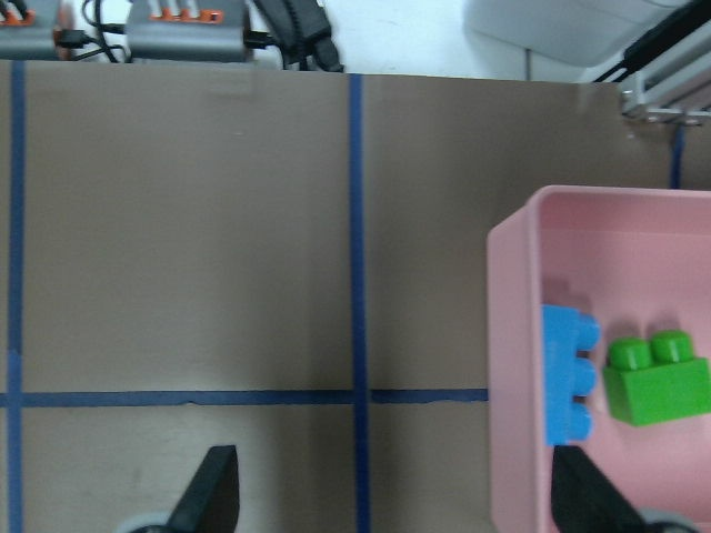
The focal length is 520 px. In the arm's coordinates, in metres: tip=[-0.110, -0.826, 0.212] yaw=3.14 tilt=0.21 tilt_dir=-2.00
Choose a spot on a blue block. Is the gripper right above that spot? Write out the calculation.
Blue block: at (571, 332)
Spot straight below the gripper: (352, 372)
Gap right in the image ≈ 0.148 m
Gap up in the image ≈ 0.026 m
Image right, in the arm's axes = (cos(yaw), sin(yaw)) = (cos(3.14), sin(3.14)) = (-1.000, 0.002)
Image up, in the arm's axes = (-sin(yaw), cos(yaw)) = (-0.002, -1.000)
Move = gap right × image right + gap up × image up = 0.148 × (-1.000, 0.002) + 0.026 × (-0.002, -1.000) = (-0.148, -0.026) m
Goal = tip + move = (-0.110, -0.826) + (-0.148, -0.026) = (-0.258, -0.852) m
Length of the move = √((-0.148)² + (-0.026)²) = 0.150 m
Lined up (within 0.02 m)? 0.150 ≥ 0.02, so no
